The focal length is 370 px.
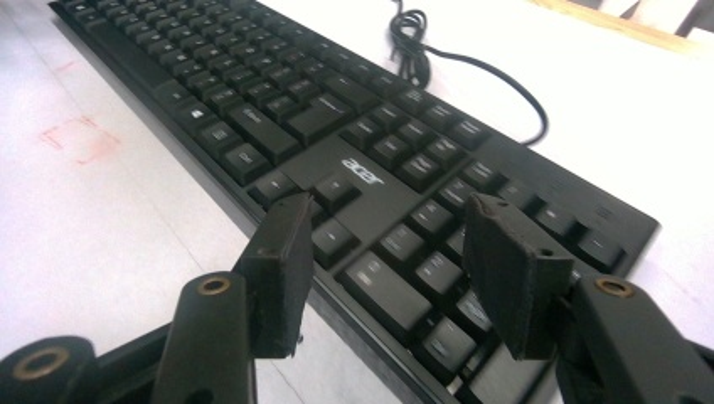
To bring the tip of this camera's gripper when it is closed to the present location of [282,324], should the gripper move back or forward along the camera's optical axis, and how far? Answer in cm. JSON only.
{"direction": "back", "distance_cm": 3.8}

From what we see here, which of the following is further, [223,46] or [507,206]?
[223,46]

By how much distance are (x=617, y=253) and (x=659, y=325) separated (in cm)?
10.7

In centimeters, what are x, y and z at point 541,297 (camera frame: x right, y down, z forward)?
(3.7, 1.9, 7.2)

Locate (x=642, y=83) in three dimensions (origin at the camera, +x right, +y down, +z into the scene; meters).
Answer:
(0.218, -0.091, 0.275)

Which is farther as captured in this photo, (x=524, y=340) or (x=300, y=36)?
(x=300, y=36)

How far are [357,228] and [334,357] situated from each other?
2.05 inches

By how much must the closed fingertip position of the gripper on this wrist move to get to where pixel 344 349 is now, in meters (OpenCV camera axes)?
(-0.013, 0.048, 0.028)

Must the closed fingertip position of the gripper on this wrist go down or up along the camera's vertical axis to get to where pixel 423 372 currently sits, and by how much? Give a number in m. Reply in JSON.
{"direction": "down", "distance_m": 0.048}

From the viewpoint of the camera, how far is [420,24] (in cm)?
30.3

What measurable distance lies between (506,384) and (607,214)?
0.10 m

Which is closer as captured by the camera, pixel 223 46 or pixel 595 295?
pixel 595 295

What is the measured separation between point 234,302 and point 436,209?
11.3 cm

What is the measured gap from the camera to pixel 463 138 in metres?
0.19

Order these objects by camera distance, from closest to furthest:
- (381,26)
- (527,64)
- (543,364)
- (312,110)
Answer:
(543,364)
(312,110)
(527,64)
(381,26)

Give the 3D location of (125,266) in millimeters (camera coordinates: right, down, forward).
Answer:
(-101, 28, 159)

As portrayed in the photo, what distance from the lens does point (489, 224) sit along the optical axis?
87mm

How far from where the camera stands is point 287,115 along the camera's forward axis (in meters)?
0.20

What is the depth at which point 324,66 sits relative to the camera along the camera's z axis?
230 millimetres

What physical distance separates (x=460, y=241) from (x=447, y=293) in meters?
0.03

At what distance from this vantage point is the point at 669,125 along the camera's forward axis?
0.795 ft

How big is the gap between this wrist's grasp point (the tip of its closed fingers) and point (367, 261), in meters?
0.03

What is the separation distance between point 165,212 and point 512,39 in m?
0.30

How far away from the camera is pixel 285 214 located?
0.09 meters

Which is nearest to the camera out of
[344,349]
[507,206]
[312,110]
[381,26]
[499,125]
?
[507,206]

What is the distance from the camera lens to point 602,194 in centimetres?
17.0

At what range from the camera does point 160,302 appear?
0.489ft
